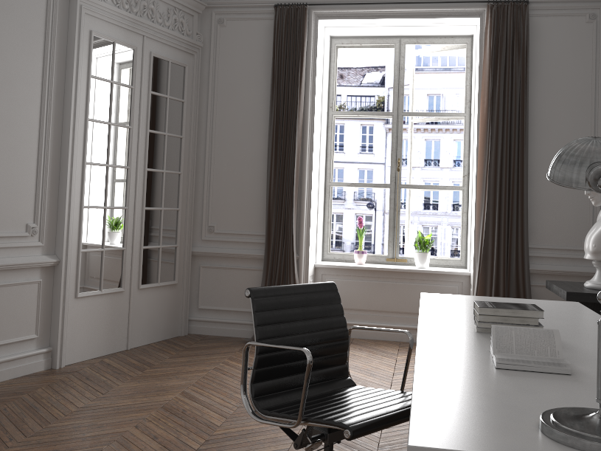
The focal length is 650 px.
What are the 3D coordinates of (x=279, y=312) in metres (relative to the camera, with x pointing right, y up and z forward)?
(-0.08, -0.33, 2.52)

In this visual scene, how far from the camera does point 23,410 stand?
12.8 feet

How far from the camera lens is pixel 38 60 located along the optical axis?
15.0 ft

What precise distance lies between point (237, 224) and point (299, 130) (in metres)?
1.08

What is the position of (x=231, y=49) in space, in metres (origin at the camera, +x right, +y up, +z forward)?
(-0.66, 1.69, 6.18)

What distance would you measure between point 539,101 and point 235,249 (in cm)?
307

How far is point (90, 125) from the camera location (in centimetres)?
498

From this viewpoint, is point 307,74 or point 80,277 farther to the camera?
point 307,74

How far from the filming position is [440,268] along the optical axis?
252 inches

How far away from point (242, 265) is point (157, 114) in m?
1.61

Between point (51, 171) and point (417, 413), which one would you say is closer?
point (417, 413)

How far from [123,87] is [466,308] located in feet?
11.1

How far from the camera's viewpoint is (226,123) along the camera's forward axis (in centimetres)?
620

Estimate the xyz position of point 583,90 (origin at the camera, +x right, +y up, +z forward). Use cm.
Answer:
(247, 118, 558)

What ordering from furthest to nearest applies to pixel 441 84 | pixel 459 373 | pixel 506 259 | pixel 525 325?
pixel 441 84 > pixel 506 259 > pixel 525 325 > pixel 459 373

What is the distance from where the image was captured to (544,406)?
1.69m

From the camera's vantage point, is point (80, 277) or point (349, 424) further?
point (80, 277)

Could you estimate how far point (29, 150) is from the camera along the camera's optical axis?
456 cm

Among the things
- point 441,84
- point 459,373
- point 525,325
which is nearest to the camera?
point 459,373

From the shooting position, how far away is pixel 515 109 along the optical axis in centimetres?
556

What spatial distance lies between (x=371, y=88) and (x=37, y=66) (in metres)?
5.73

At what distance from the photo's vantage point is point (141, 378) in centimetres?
466

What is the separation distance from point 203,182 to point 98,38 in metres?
1.76
